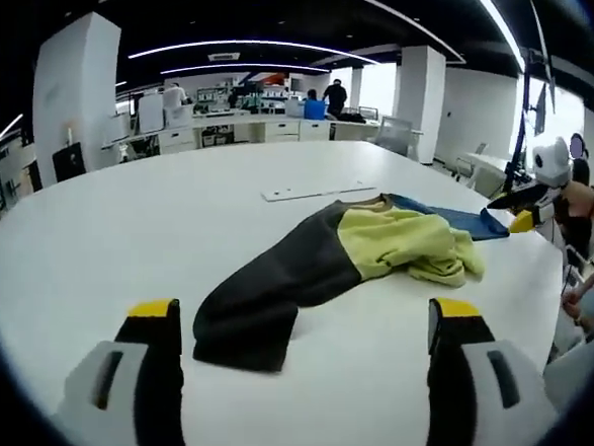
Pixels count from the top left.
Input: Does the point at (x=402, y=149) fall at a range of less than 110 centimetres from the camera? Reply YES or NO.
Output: NO
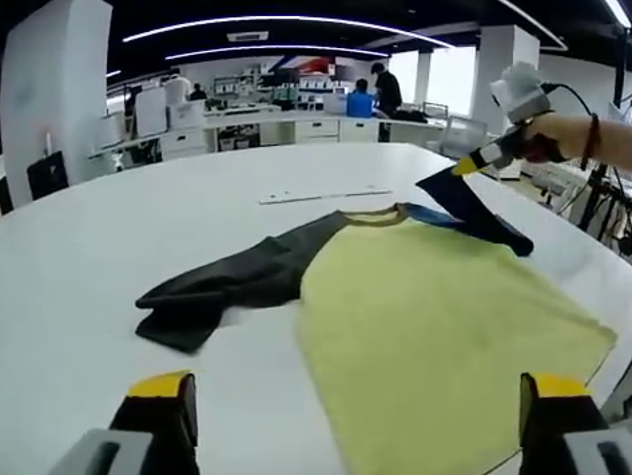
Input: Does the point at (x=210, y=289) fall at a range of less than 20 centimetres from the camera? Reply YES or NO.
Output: NO
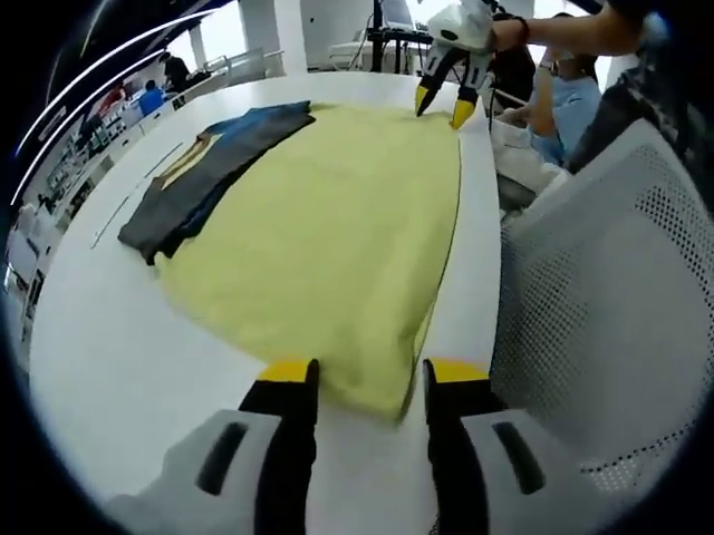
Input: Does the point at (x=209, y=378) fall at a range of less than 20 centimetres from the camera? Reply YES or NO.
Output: YES
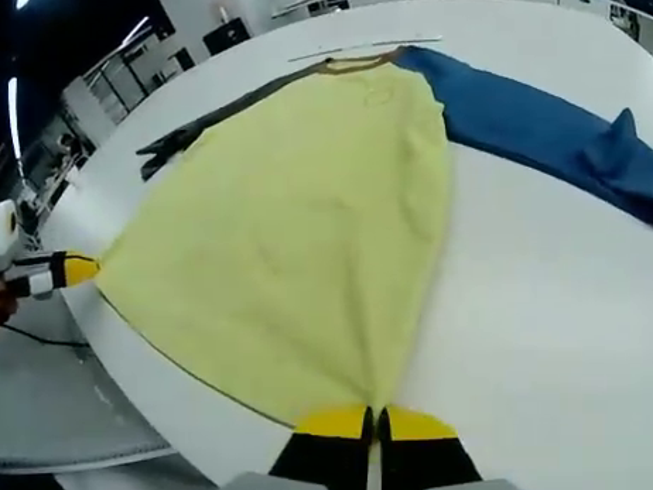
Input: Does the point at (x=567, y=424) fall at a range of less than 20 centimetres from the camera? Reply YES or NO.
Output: YES
